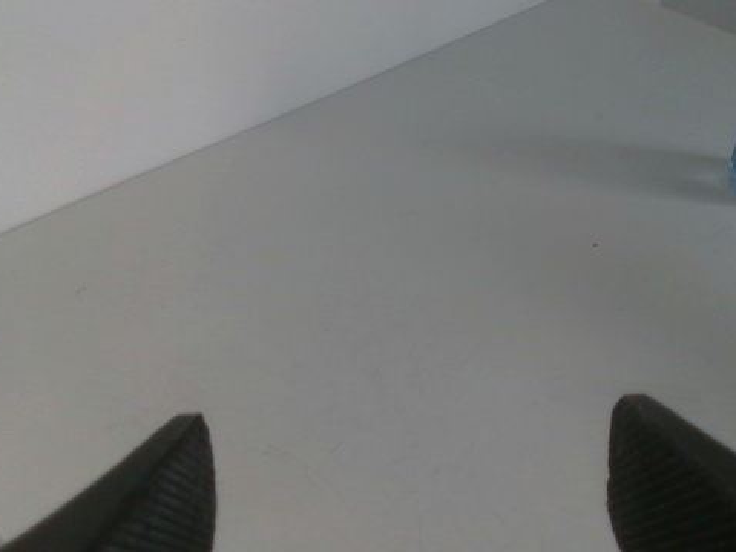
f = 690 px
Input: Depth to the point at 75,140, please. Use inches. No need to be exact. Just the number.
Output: 25
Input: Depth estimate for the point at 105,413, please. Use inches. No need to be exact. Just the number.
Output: 19
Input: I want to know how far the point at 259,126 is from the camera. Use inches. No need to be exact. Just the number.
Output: 29
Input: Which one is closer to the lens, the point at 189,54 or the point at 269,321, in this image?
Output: point at 269,321
